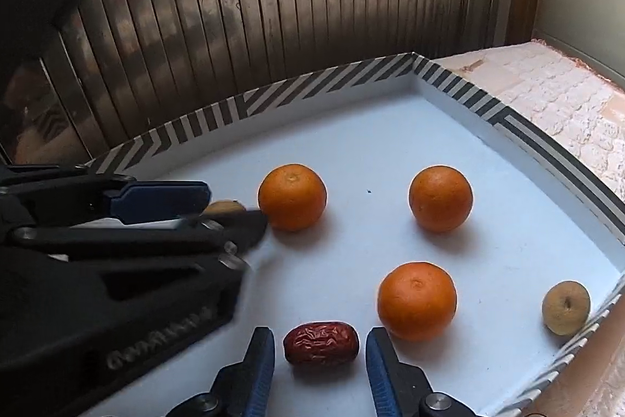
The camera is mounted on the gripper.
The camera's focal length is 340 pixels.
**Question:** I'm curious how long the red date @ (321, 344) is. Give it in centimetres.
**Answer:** 2.8 centimetres

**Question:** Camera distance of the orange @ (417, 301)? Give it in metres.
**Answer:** 0.119 metres

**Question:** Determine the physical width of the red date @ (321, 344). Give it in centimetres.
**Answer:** 1.6 centimetres

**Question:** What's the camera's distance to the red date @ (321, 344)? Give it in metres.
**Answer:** 0.118 metres

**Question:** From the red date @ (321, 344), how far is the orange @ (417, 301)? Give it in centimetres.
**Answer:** 3.8 centimetres

